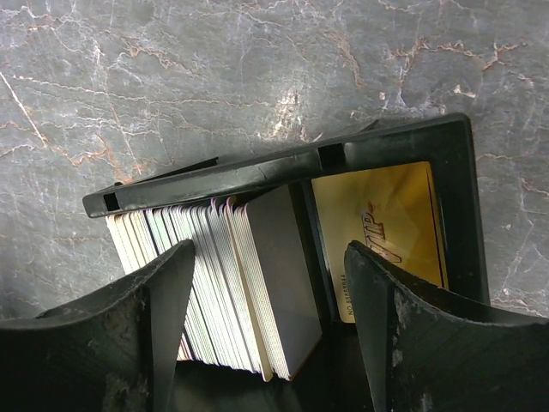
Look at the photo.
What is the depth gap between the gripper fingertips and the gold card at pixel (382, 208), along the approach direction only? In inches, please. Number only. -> 0.9
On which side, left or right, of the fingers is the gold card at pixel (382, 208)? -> right
